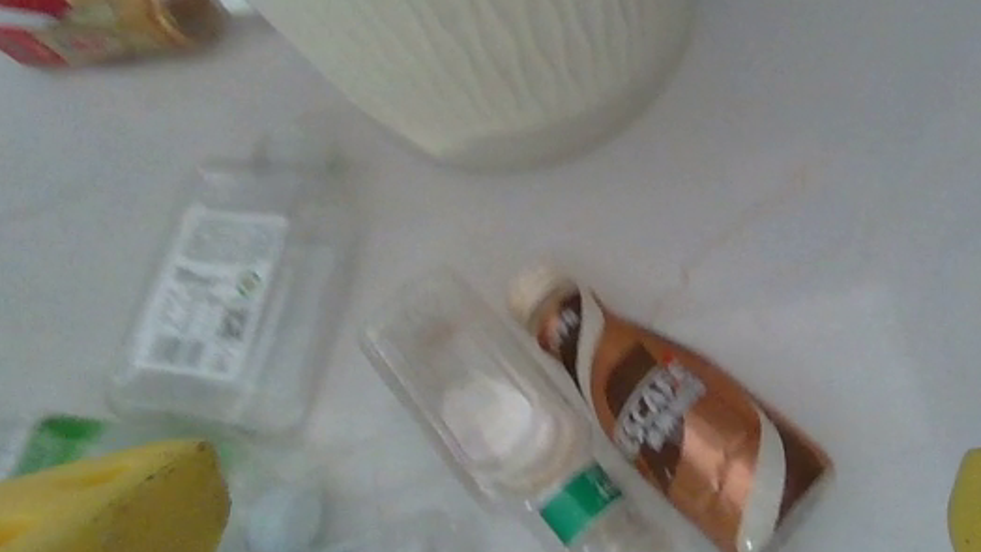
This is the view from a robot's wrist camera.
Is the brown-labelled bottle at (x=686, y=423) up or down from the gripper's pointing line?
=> down
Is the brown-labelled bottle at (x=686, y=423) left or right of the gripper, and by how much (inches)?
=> right: 1.6 in
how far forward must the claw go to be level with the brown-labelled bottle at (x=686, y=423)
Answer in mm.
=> 154 mm
